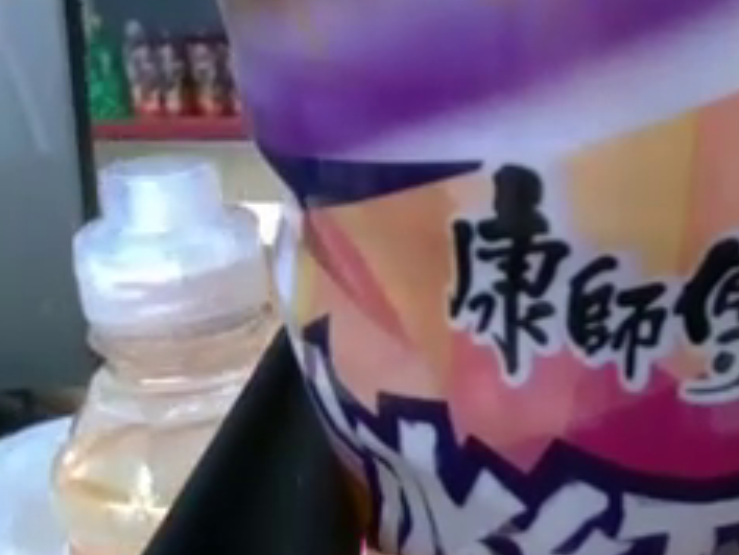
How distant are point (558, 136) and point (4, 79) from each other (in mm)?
432

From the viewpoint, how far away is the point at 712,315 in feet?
0.214

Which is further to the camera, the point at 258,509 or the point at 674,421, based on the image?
the point at 258,509

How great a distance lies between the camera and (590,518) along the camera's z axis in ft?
0.243

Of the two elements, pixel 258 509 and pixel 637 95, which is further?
pixel 258 509

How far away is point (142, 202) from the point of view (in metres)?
0.197

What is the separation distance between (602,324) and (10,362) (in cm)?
43.6

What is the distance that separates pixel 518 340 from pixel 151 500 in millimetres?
150

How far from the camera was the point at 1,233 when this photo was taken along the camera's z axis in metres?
0.461

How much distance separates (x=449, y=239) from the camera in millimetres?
67

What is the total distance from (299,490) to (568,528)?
26 millimetres

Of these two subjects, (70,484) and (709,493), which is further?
(70,484)

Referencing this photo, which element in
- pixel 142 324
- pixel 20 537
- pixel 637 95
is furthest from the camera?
pixel 20 537

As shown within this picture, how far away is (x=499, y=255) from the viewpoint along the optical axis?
66mm

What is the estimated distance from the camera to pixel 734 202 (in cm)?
6.1

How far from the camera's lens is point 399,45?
0.063 metres

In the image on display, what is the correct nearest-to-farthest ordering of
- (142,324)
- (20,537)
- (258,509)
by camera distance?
(258,509)
(142,324)
(20,537)

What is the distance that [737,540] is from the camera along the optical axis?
0.074 m

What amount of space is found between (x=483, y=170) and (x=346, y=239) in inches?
0.51

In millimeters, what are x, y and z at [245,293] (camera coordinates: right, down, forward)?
(-24, 3, 205)

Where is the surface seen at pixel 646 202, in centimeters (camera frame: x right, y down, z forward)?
(1.7, -0.5, 6.2)

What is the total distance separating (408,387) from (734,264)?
2.5 centimetres

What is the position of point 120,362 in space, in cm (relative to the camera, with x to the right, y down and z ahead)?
(-4.9, 1.7, 21.1)
